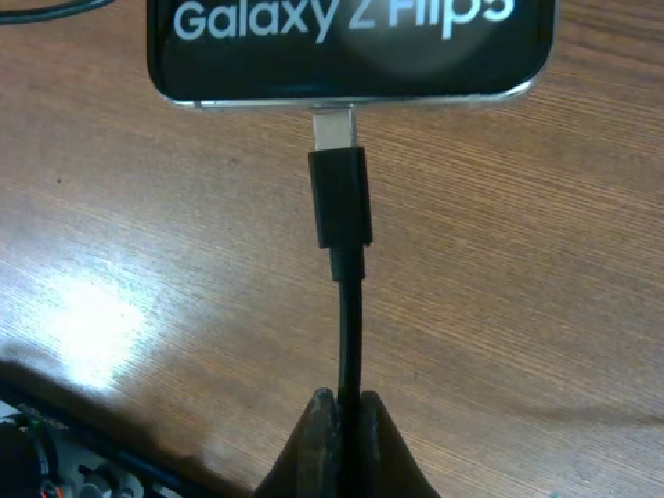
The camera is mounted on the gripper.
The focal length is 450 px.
Measured from the camera, pixel (371, 318) is 11.0 inches away.
From the viewpoint of this photo, pixel (216, 339) is 12.3 inches away.
In the depth comparison of pixel (465, 165) and pixel (519, 28), the closer one is pixel (519, 28).
In the comparison between pixel (544, 132) and pixel (208, 39), the closer to the camera is pixel (208, 39).
From where the picture was taken, pixel (86, 476) is about 11.9 inches away.
